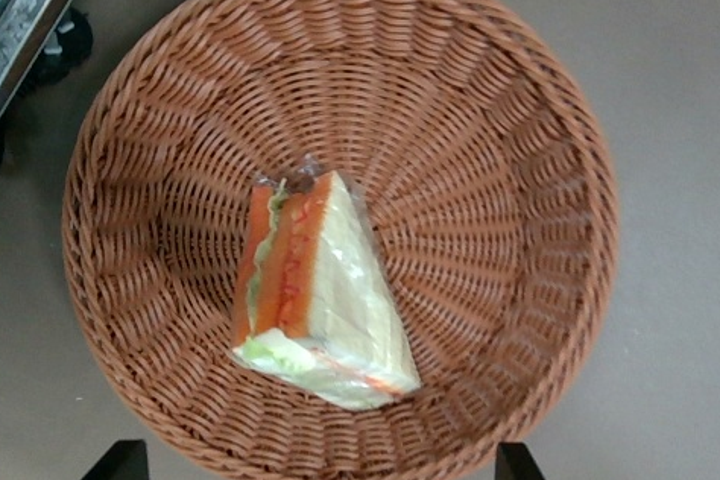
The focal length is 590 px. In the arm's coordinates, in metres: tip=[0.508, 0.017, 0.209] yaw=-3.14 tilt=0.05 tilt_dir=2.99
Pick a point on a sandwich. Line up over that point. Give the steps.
Sandwich: at (316, 295)
Going straight down, the gripper lands at: (330, 350)
Offset right in the image ≈ -0.006 m
Offset up in the image ≈ 0.024 m
Image right, in the arm's axes = (cos(yaw), sin(yaw)) = (cos(-3.14), sin(-3.14)) = (-1.000, -0.002)
Image up, in the arm's axes = (-sin(yaw), cos(yaw)) = (0.002, -1.000)
Move = offset right × image right + offset up × image up = -0.006 × (-1.000, -0.002) + 0.024 × (0.002, -1.000) = (0.006, -0.024) m
Goal = tip + move = (0.508, 0.017) + (0.006, -0.024) = (0.514, -0.007) m
Length of the move = √(0.006² + (-0.024)²) = 0.025 m
Lined up to begin with (within 0.02 m)? 0.025 ≥ 0.02, so no
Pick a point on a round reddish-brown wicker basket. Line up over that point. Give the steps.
Round reddish-brown wicker basket: at (488, 104)
Going straight down, the gripper lands at: (330, 350)
Offset right in the image ≈ 0.089 m
Offset up in the image ≈ 0.110 m
Image right, in the arm's axes = (cos(yaw), sin(yaw)) = (cos(-3.14), sin(-3.14)) = (-1.000, -0.002)
Image up, in the arm's axes = (-sin(yaw), cos(yaw)) = (0.002, -1.000)
Move = offset right × image right + offset up × image up = 0.089 × (-1.000, -0.002) + 0.110 × (0.002, -1.000) = (-0.089, -0.110) m
Goal = tip + move = (0.508, 0.017) + (-0.089, -0.110) = (0.419, -0.093) m
Length of the move = √((-0.089)² + (-0.110)²) = 0.141 m
Lined up to begin with (within 0.02 m)? 0.141 ≥ 0.02, so no
